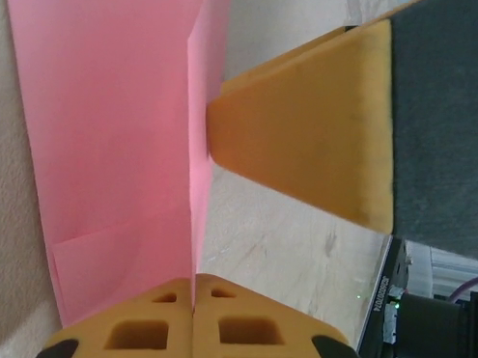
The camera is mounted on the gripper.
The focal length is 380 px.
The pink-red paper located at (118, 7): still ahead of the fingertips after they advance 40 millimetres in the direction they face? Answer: Yes.
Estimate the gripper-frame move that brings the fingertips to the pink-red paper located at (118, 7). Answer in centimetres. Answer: Left by 2.2 centimetres, then up by 6.2 centimetres, then forward by 5.0 centimetres.
